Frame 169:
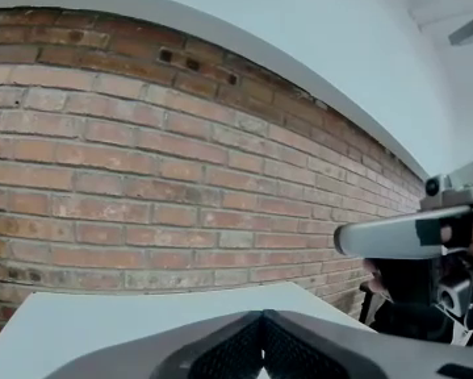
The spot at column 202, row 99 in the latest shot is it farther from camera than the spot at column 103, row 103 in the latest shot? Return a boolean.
True
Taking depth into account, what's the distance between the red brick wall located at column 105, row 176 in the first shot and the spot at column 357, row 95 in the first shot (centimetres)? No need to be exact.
77 centimeters
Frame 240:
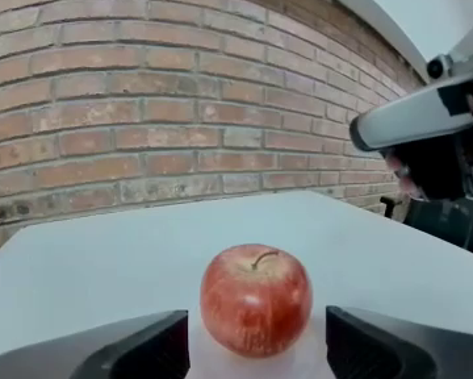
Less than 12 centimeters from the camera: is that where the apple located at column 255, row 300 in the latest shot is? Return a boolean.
True
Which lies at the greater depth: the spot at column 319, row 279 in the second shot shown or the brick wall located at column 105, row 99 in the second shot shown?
The brick wall located at column 105, row 99 in the second shot shown
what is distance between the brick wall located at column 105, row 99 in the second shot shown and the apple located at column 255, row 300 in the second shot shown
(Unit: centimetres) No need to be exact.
45 centimeters
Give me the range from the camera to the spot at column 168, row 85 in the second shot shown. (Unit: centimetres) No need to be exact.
40 centimeters
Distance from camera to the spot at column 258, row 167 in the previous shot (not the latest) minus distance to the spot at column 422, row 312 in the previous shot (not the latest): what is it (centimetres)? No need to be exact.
-10 centimeters
